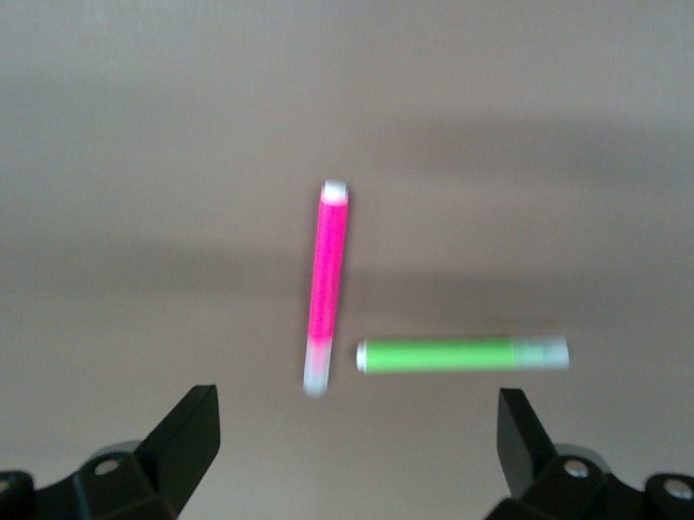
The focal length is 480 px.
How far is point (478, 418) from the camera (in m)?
0.321
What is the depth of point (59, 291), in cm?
28.5
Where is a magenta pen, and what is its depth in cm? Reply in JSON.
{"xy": [334, 204], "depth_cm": 26.3}
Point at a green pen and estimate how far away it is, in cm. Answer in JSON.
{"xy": [380, 355], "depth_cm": 29.9}
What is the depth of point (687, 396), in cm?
32.0
